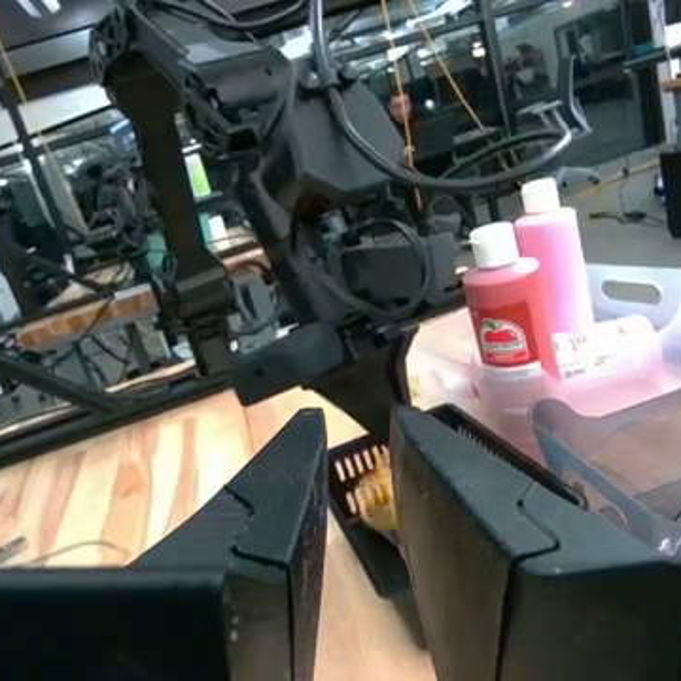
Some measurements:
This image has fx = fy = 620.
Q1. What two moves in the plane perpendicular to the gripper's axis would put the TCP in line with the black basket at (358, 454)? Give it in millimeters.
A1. 22 millimeters to the right; 166 millimeters down

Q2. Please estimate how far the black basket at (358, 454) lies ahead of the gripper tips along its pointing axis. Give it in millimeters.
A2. Approximately 272 millimeters

